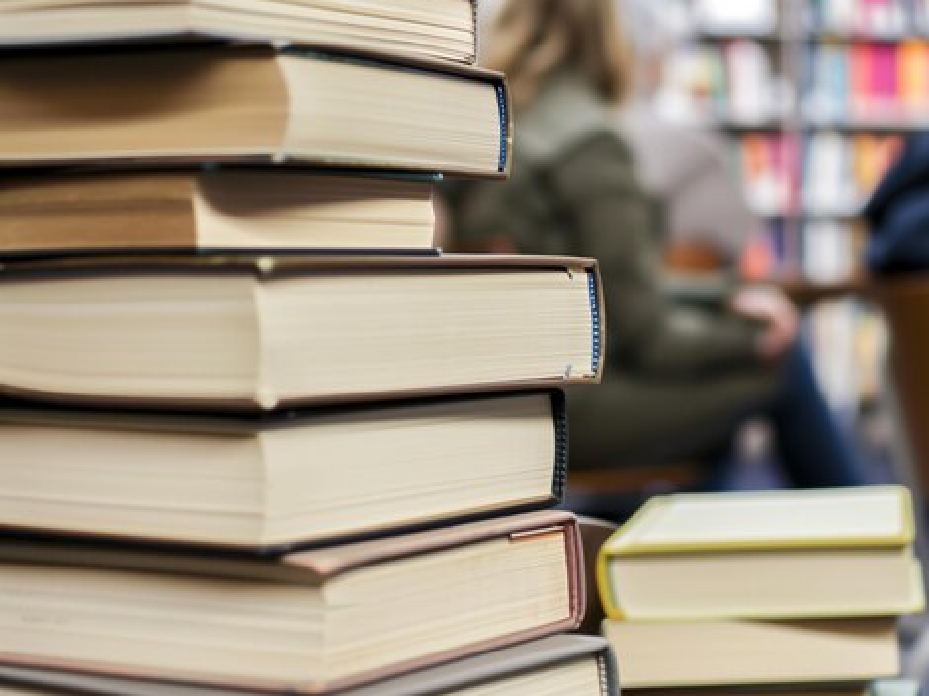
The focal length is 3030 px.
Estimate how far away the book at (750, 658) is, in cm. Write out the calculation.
Opposite edges: (615, 654), (900, 653)
Real span ≈ 10.4 cm
Span in pixels = √((900 - 615)² + (654 - 653)²) = 285 px
Distance from the camera = focal length · real span / span in pixels = 3030 · 10.4 / 285 = 110.6 cm
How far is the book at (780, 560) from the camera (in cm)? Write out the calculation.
Opposite edges: (596, 564), (914, 550)
Real span ≈ 11.6 cm
Span in pixels = √((914 - 596)² + (564 - 550)²) = 318 px
Distance from the camera = focal length · real span / span in pixels = 3030 · 11.6 / 318 = 110.5 cm
